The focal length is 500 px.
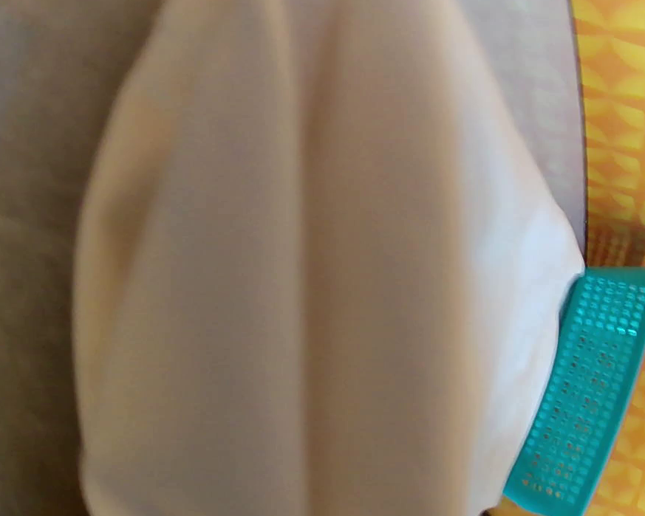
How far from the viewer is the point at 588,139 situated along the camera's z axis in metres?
0.404

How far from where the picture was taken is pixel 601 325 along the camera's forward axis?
477 millimetres

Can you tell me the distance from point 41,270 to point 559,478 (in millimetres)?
510

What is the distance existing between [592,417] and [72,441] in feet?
1.648

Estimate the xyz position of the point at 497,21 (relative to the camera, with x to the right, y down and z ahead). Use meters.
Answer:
(0.066, -0.091, 0.165)

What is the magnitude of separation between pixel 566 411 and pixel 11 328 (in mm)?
520

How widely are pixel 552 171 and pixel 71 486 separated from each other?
0.301 metres

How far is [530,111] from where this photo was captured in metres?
0.220

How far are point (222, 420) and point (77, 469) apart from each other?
3.8 cm

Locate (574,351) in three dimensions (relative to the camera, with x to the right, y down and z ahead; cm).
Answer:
(27.5, 10.0, 48.5)

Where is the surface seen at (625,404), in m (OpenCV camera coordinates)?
(0.305, 0.146, 0.412)

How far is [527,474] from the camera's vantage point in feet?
1.477

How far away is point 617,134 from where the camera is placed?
0.375 metres

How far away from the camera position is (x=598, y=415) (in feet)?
1.410

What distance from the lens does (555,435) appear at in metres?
0.451

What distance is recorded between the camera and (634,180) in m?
0.422

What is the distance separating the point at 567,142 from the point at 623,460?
56.5cm

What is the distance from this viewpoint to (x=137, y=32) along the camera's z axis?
0.062 m
